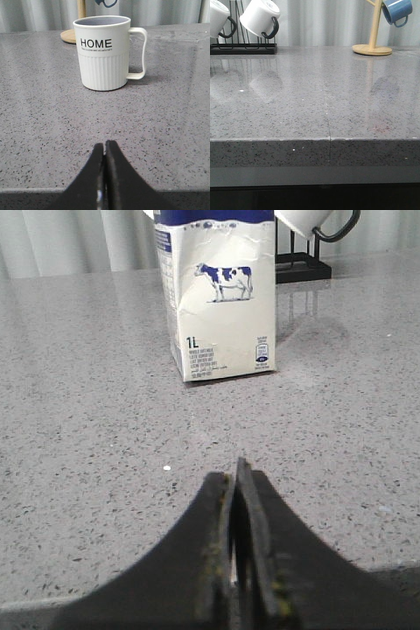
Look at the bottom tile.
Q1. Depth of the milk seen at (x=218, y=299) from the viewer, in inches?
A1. ~11.5 in

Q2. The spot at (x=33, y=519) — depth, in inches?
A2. ~8.5 in

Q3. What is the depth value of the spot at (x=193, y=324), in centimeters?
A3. ~29.9 cm

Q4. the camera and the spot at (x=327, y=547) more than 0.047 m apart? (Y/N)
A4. Y

